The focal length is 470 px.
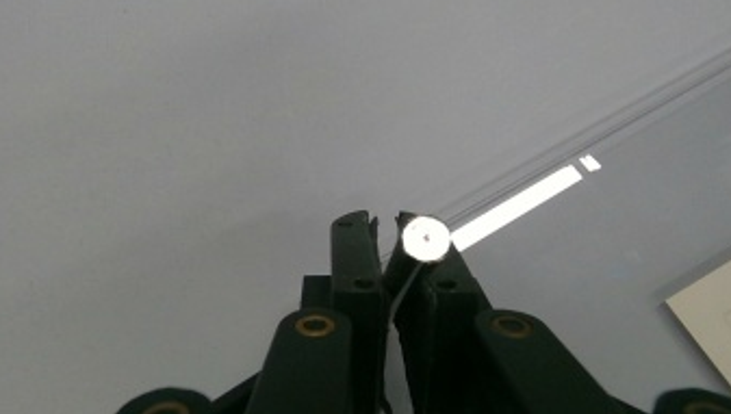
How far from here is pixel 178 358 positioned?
11.4 cm

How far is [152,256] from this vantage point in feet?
0.408

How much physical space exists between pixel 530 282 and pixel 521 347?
61 millimetres

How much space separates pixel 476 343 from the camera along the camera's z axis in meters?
0.073

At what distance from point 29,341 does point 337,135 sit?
100 millimetres

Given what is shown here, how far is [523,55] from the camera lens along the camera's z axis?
160mm

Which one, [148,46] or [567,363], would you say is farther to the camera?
[148,46]

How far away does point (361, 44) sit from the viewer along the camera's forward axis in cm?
15.8

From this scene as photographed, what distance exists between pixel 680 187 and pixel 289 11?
5.30 inches

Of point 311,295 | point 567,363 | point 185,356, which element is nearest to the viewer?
point 567,363

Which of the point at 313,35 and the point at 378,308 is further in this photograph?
the point at 313,35

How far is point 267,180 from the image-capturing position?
13.6 centimetres

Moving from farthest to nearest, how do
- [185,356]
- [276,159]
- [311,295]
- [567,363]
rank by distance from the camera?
1. [276,159]
2. [185,356]
3. [311,295]
4. [567,363]

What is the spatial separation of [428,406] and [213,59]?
0.125 meters

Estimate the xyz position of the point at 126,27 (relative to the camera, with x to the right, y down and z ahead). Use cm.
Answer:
(-8.1, -6.1, 15.5)

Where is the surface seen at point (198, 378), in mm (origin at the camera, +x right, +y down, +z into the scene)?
(-42, 43, 113)

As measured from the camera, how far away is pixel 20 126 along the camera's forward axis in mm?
138

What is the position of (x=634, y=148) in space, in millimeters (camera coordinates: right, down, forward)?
(81, -18, 149)

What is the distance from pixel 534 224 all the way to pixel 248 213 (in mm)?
81

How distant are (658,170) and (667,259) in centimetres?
2.8

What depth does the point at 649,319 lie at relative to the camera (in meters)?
0.113

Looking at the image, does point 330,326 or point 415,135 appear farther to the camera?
point 415,135

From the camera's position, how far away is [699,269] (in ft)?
0.442
